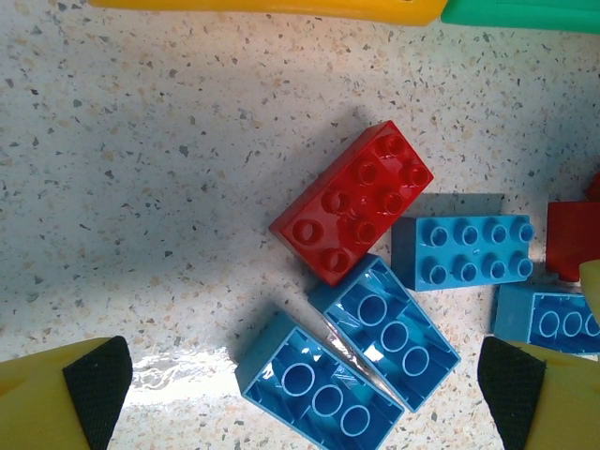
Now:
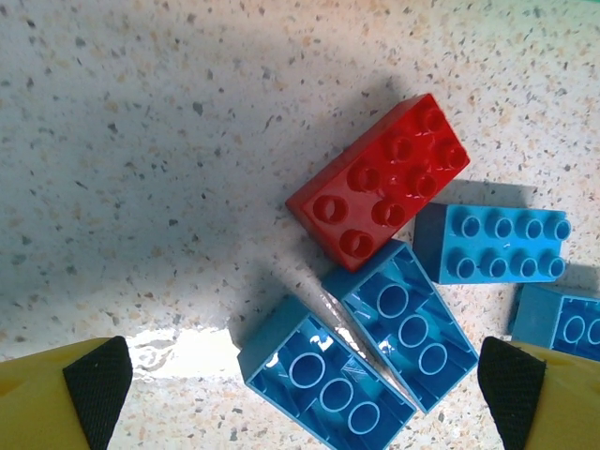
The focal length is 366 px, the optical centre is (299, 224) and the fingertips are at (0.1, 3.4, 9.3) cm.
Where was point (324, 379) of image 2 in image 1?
[314, 387]
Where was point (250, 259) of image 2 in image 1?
[241, 281]
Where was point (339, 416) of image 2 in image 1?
[333, 421]
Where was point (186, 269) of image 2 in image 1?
[182, 295]
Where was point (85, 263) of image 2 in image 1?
[92, 296]
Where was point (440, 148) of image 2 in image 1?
[403, 169]
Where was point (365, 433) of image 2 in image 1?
[358, 435]
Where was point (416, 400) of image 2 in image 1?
[403, 401]
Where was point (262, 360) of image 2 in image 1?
[256, 372]
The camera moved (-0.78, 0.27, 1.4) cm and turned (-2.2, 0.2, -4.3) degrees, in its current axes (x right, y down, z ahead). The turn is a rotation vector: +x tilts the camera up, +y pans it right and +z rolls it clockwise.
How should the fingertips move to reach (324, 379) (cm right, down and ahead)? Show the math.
Same point in image 1: (314, 387)
Lens distortion: small
Without the rotation = (314, 387) rotated by (2.2, -0.2, 4.3) degrees = (301, 371)
Shift in x = 301 − 324 = -23 px
Pixels from centre = 301 − 299 = 2 px
Depth = (focal length × move right − pixels from centre × move ahead) ÷ shift = (366 × (-0.78) − 2 × 1.4) ÷ (-23) = (-285.48 − 2.8) ÷ (-23) = -288.28 ÷ (-23) = 12.5 cm
Right of the camera = (x − centre x) × depth ÷ focal length = (324 − 299) × 12.5 ÷ 366 = 0.9 cm
Down from the camera = (y − centre y) × depth ÷ focal length = (379 − 224) × 12.5 ÷ 366 = 5.3 cm
From the fingertips = (right, down, depth) − fingertips = (0.9, 5.3, 12.5) − (0.1, 3.4, 9.3) = (0.8, 1.9, 3.2) cm
Is that point where the fingertips would close? no
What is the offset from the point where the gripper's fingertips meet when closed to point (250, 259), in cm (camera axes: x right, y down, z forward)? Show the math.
Same point in image 1: (241, 281)
Lens distortion: small
Without the rotation = (241, 281) rotated by (2.2, -0.2, 4.3) degrees = (236, 262)
Shift in x = 236 − 250 = -14 px
Pixels from centre = 236 − 299 = -63 px
Depth = (focal length × move right − pixels from centre × move ahead) ÷ shift = (366 × (-0.78) − (-63) × 1.4) ÷ (-14) = (-285.48 − (-88.2)) ÷ (-14) = -197.28 ÷ (-14) = 14.1 cm
Right of the camera = (x − centre x) × depth ÷ focal length = (250 − 299) × 14.1 ÷ 366 = -1.9 cm
Down from the camera = (y − centre y) × depth ÷ focal length = (259 − 224) × 14.1 ÷ 366 = 1.3 cm
From the fingertips = (right, down, depth) − fingertips = (-1.9, 1.3, 14.1) − (0.1, 3.4, 9.3) = (-2.0, -2.1, 4.8) cm
Is that point where the fingertips would close? no
